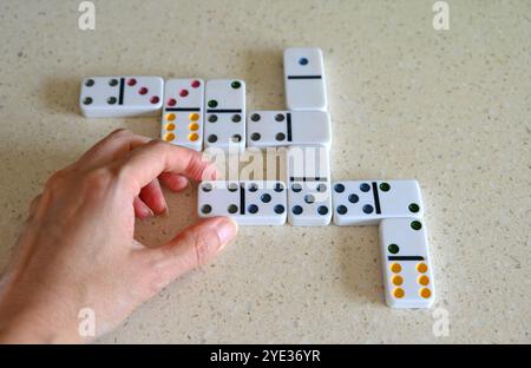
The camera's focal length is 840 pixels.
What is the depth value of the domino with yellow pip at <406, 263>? 43.0 centimeters.
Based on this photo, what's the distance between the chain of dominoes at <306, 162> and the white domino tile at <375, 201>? 4.4 centimeters.
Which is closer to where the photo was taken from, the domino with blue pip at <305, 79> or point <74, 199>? Point <74, 199>.
